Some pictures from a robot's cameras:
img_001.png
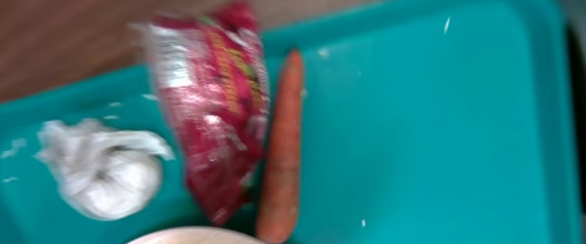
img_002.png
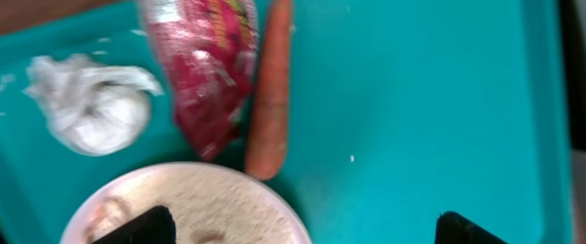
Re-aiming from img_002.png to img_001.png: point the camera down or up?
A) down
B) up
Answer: B)
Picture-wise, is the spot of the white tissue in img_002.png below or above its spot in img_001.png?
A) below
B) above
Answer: B)
